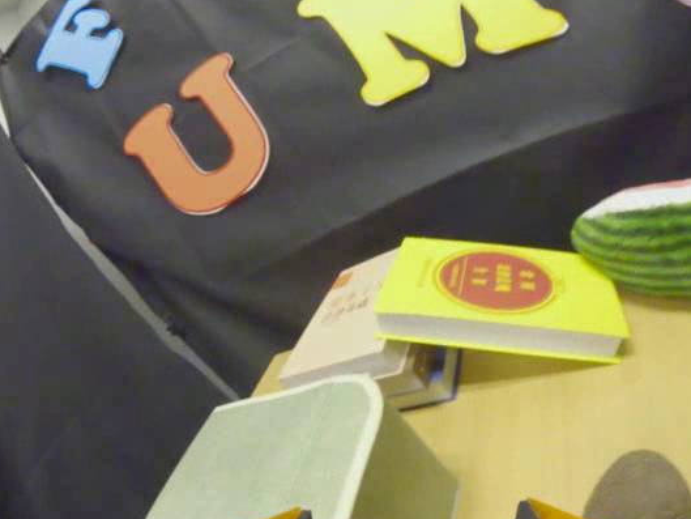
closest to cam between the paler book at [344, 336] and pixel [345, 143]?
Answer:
paler book at [344, 336]
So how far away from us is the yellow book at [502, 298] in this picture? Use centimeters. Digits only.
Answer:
44.7
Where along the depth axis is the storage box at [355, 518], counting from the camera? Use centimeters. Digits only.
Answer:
22.7
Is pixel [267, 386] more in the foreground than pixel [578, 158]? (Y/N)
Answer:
N
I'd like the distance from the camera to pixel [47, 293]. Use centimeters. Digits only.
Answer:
83.7
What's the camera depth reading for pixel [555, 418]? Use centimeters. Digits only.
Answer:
36.3
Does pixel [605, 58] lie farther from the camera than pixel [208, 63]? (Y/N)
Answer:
N
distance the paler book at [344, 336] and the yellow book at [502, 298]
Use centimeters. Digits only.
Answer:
20.1
